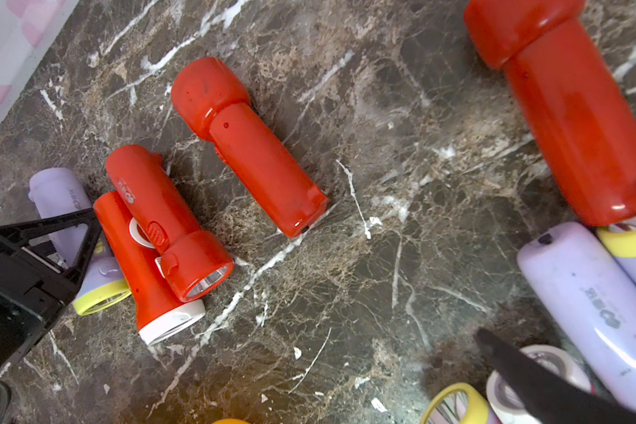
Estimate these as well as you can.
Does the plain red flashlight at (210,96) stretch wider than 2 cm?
yes

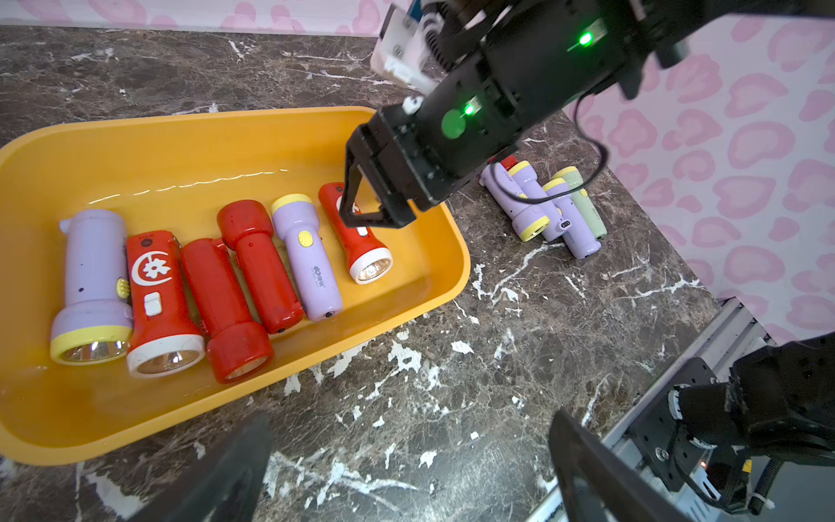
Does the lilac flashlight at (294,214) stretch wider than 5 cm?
no

